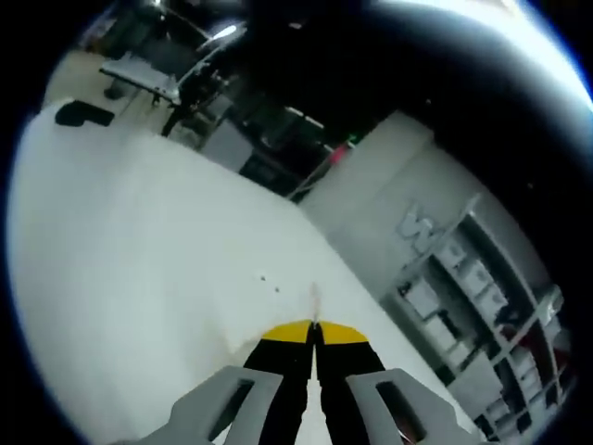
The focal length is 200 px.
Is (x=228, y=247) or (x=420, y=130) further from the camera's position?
(x=420, y=130)

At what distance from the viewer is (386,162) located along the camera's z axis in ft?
7.626

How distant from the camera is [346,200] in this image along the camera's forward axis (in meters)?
2.482

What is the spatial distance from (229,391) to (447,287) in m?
2.625

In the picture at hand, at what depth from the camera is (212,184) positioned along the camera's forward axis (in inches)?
18.74

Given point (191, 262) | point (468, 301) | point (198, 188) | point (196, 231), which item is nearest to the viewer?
point (191, 262)

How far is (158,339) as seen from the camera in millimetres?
126

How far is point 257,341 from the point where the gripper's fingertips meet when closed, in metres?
0.157

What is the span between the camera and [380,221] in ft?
7.985

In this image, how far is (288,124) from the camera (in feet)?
11.030

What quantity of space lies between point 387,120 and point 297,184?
1.661 metres

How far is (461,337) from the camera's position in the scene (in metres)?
1.598

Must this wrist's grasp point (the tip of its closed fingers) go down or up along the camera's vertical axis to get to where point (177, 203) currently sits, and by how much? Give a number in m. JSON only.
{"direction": "up", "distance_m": 0.106}

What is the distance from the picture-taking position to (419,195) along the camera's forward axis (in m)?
2.267

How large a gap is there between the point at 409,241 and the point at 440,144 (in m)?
1.559

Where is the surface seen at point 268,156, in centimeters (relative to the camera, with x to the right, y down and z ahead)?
(-46.5, -84.6, 207.3)

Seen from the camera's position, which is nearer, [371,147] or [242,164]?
[242,164]

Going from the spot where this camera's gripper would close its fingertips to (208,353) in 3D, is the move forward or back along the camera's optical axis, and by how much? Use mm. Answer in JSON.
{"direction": "forward", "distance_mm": 33}

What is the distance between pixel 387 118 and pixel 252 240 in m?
2.887

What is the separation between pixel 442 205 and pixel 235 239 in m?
2.581

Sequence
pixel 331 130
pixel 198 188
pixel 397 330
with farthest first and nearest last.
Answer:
pixel 331 130 > pixel 397 330 > pixel 198 188

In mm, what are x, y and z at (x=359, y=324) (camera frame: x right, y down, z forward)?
(138, 258, 493)

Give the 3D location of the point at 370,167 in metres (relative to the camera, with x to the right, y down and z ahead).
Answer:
(0.796, -0.838, 2.404)

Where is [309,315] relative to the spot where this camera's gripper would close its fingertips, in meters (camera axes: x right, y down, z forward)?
(-0.012, 0.112, 0.237)

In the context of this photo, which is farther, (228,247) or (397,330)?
(397,330)

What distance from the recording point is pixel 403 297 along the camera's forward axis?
1861mm

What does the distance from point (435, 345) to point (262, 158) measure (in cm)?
281.9
